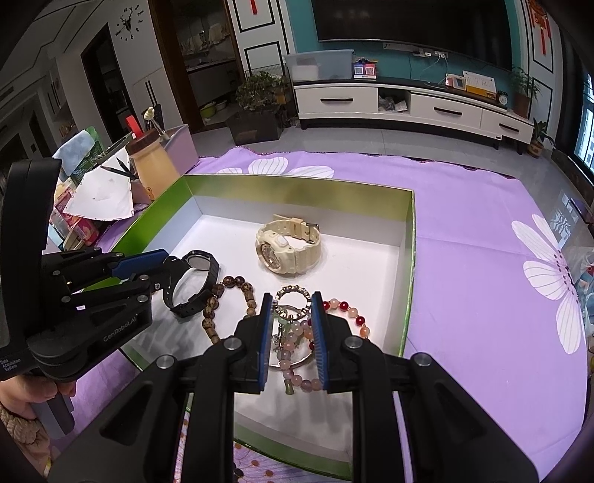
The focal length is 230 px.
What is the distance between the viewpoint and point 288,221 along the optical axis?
24.6 centimetres

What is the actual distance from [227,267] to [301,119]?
1.683 meters

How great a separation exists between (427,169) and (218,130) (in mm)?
2341

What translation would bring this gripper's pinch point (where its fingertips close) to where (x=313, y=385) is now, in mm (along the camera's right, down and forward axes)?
(13, 70, 16)

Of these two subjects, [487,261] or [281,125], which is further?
[281,125]

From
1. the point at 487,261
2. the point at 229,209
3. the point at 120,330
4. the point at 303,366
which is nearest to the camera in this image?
the point at 120,330

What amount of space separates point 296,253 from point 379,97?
1.665 m

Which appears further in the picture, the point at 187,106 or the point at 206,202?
the point at 187,106

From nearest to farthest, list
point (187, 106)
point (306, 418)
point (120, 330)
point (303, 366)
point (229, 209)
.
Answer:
point (120, 330) → point (306, 418) → point (303, 366) → point (229, 209) → point (187, 106)

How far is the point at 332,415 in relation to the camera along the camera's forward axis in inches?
5.09

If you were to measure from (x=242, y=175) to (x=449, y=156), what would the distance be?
149.5 cm

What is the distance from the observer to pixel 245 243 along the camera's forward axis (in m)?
0.266

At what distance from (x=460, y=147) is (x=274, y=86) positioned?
1.506 meters

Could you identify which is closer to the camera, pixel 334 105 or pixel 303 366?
pixel 303 366

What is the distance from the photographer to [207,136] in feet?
6.699

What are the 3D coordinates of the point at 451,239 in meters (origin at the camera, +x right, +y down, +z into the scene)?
(0.183, -0.002, 0.219)

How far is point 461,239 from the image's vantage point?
0.710ft

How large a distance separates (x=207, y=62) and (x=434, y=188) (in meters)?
4.207

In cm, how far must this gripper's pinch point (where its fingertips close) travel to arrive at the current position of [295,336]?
5.1

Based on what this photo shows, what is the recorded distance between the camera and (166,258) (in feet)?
0.609

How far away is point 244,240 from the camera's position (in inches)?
10.60

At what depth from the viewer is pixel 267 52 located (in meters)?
1.427

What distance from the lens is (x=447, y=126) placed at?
1.251m

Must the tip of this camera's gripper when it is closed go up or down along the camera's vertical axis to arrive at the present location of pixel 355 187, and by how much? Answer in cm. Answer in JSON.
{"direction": "up", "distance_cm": 8.4}

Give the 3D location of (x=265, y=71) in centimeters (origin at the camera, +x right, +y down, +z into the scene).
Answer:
(-24.5, -147.5, 156.5)

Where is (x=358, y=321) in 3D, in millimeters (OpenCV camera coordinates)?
(53, 65, 175)

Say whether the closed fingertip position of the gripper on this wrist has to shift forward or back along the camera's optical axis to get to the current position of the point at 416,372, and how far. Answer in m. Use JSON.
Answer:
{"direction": "back", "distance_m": 0.070}
